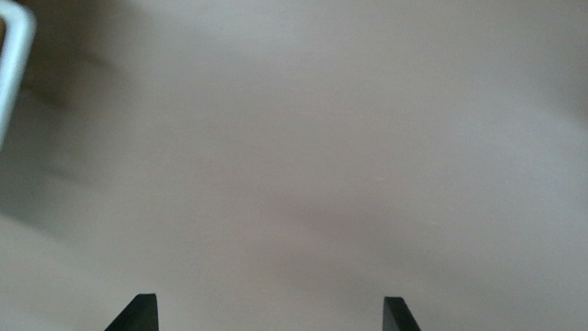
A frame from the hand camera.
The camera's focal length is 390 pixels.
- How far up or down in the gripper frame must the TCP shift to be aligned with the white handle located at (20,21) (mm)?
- up: 176 millimetres
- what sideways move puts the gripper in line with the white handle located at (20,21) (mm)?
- left: 258 millimetres
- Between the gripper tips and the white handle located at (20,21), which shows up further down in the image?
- the gripper tips
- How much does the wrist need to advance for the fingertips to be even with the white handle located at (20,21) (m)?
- 0.230 metres
